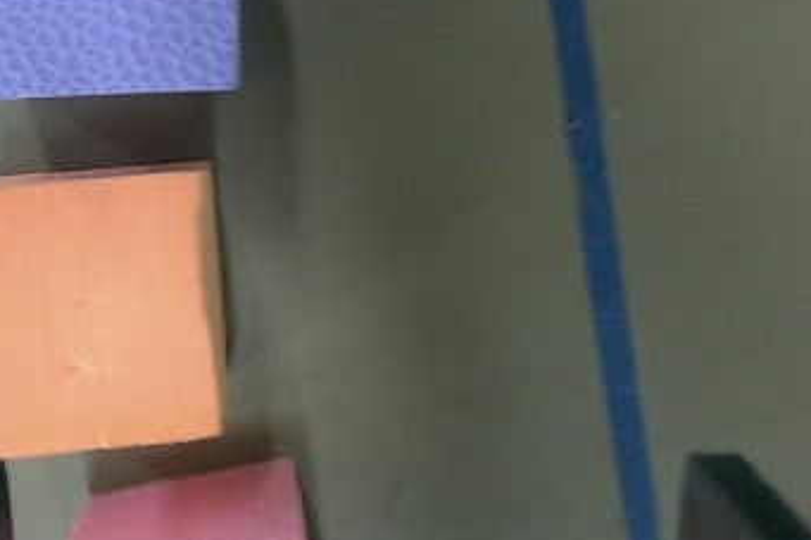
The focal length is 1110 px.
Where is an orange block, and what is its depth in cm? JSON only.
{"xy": [89, 308], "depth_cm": 24.7}
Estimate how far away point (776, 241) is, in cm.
31.4
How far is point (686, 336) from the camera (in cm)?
31.6
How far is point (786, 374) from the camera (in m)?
0.318
